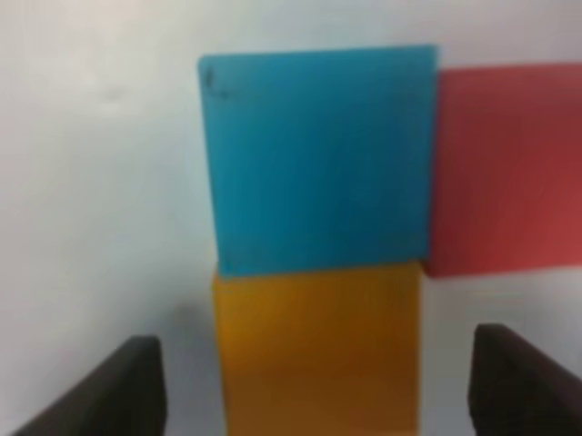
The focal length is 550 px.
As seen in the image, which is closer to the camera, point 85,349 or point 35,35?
point 35,35

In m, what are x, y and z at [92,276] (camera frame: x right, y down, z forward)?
(-0.051, 0.015, 0.142)

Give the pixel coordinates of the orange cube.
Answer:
[317,349]

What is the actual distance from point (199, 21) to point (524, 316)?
122mm

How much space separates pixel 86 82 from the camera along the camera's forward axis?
12.7 cm

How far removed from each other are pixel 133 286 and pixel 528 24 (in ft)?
0.39

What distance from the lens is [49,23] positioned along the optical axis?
12.3 cm

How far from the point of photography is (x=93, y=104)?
5.06 inches

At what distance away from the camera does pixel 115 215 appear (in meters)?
0.14

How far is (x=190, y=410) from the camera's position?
156mm

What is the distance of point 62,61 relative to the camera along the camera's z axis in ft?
0.41

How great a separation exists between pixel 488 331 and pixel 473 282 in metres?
0.05

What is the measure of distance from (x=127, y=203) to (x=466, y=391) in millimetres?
114

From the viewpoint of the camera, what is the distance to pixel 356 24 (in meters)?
0.13

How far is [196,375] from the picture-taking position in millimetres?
153

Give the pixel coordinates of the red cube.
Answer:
[504, 168]

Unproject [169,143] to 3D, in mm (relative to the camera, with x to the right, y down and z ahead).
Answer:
(-30, -18, 133)

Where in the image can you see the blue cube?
[317,159]
